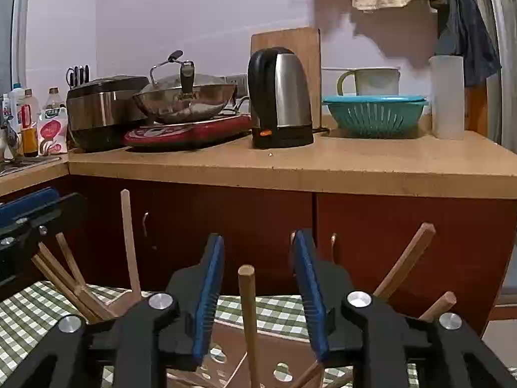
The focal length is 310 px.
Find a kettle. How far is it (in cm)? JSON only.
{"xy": [276, 79], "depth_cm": 65.5}
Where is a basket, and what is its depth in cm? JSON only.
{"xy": [365, 116], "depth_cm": 71.6}
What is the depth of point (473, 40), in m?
0.677
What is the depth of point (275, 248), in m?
0.564
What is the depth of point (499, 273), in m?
0.394
